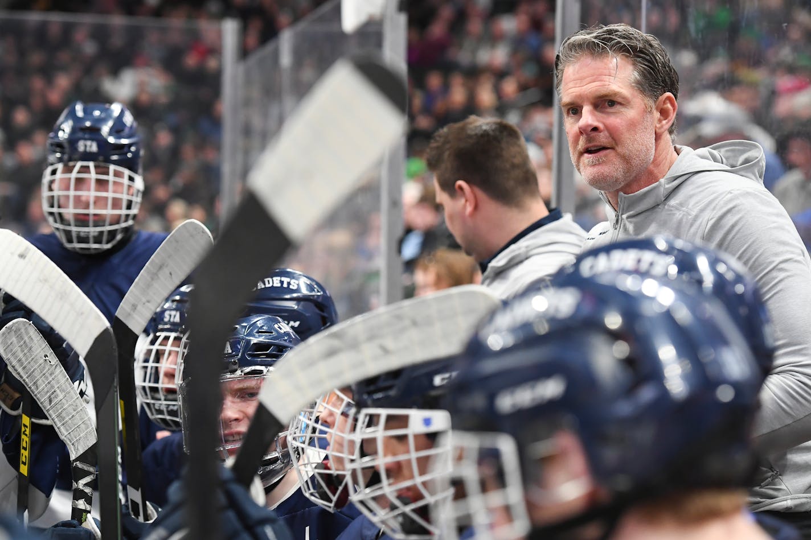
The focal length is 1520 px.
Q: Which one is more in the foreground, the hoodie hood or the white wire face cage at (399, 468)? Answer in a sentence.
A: Between the hoodie hood and the white wire face cage at (399, 468), the one closer to the camera is the white wire face cage.
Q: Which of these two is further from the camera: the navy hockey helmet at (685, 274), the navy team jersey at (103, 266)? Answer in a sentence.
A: As for the navy hockey helmet at (685, 274) and the navy team jersey at (103, 266), the farther away is the navy team jersey.
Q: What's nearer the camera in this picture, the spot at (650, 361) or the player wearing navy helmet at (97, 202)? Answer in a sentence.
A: Between the spot at (650, 361) and the player wearing navy helmet at (97, 202), the one closer to the camera is the spot at (650, 361).
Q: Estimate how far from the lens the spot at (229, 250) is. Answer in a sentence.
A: From the lens, the spot at (229, 250) is about 160 cm away.
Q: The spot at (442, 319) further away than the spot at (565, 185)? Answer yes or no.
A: No
